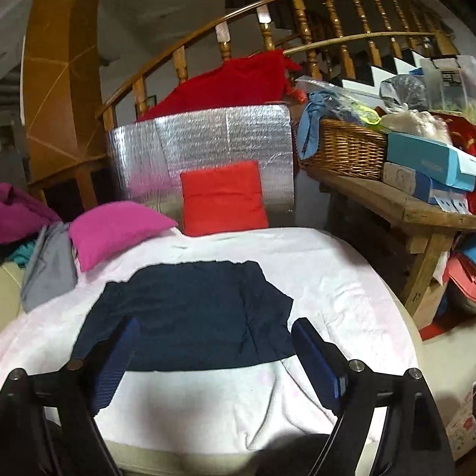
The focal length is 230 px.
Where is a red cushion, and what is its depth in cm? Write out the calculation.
Pixel: (222, 198)
Endpoints: (184, 203), (261, 193)
Size in pixels = √((261 - 184)² + (203 - 193)²) = 78 px
Physical size ≈ 38.6 cm
Depth = focal length · physical size / size in pixels = 230 · 38.6 / 78 = 113.8 cm
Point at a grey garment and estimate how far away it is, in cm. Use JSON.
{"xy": [50, 273], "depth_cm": 72.4}
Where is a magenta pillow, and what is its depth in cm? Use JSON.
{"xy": [111, 228], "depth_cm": 76.6}
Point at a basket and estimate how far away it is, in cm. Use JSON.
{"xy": [350, 149], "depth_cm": 63.7}
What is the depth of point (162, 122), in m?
1.016
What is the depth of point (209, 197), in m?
1.072
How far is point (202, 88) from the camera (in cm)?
93.2
